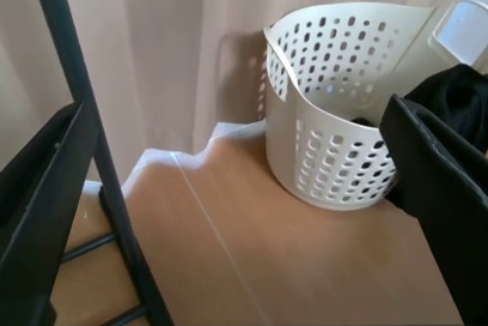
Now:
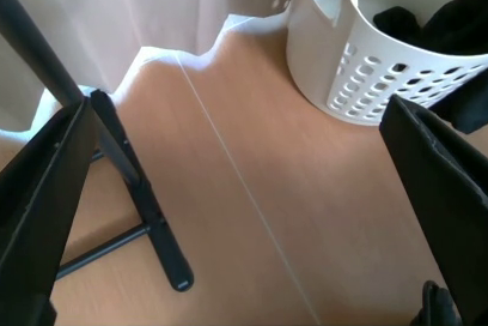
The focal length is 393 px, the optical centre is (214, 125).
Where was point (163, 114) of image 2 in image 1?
[162, 206]
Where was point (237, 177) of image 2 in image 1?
[229, 262]
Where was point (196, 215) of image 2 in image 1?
[192, 297]
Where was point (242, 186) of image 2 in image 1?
[234, 269]
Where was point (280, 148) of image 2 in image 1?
[268, 234]
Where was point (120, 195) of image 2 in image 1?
[120, 279]
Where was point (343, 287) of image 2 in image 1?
out of view
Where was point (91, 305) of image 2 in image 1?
out of view
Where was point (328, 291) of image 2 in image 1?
out of view
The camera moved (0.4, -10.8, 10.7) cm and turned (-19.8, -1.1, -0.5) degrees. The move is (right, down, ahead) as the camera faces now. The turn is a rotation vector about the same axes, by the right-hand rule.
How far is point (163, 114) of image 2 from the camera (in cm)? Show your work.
In image 1: (162, 206)
Lens distortion: small
Corrected for the turn = (162, 206) rotated by (19.8, 1.1, 0.5) degrees = (170, 68)
Shift in y = 68 − 114 = -46 px
Pixels from centre = 68 − 125 = -57 px
Depth = (focal length × move down − pixels from centre × move ahead) ÷ shift = (393 × (-10.8) − (-57) × 10.7) ÷ (-46) = (-4244.4 − (-609.9)) ÷ (-46) = -3634.5 ÷ (-46) = 79.0 cm
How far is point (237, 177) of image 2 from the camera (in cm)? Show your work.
In image 1: (229, 262)
Lens distortion: small
Corrected for the turn = (229, 262) rotated by (19.8, 1.1, 0.5) degrees = (235, 121)
Shift in y = 121 − 177 = -56 px
Pixels from centre = 121 − 125 = -4 px
Depth = (focal length × move down − pixels from centre × move ahead) ÷ shift = (393 × (-10.8) − (-4) × 10.7) ÷ (-56) = (-4244.4 − (-42.8)) ÷ (-56) = -4201.6 ÷ (-56) = 75.0 cm
